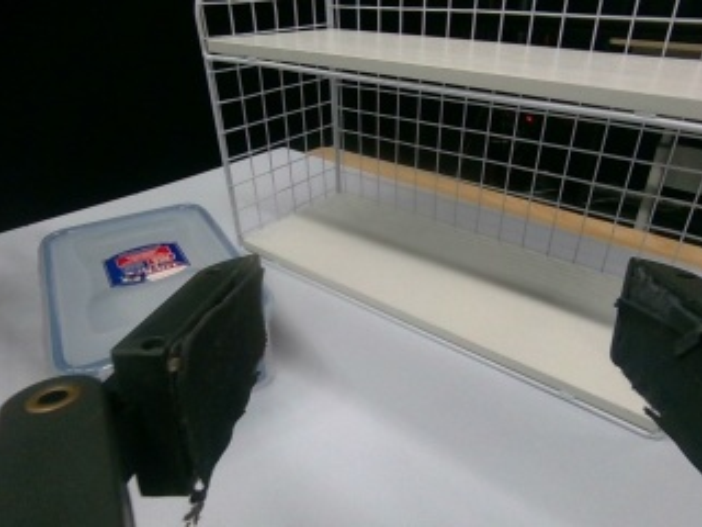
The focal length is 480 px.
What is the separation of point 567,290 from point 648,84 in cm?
20.1

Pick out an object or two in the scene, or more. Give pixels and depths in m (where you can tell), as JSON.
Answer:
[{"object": "box", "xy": [134, 282], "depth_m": 0.330}, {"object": "rack", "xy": [540, 165]}]

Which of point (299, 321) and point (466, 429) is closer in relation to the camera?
point (466, 429)

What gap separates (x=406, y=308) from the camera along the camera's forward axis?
15.08 inches

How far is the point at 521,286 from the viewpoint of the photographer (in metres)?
0.401

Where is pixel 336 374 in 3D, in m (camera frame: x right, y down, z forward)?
(-0.009, 0.079, 0.341)

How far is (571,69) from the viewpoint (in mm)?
276

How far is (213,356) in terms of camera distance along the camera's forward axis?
0.253 feet

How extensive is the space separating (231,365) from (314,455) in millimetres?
224

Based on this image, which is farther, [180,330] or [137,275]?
[137,275]

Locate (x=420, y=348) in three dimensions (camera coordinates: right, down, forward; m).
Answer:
(0.053, 0.064, 0.361)

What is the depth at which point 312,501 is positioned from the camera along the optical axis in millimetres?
260

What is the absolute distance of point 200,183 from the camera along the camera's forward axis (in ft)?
2.173

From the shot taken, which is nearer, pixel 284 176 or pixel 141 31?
pixel 284 176

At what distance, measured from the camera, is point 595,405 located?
0.970 ft

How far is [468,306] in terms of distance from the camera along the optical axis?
1.255ft

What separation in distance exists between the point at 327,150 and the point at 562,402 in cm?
58.0

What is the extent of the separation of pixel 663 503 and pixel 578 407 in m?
0.072
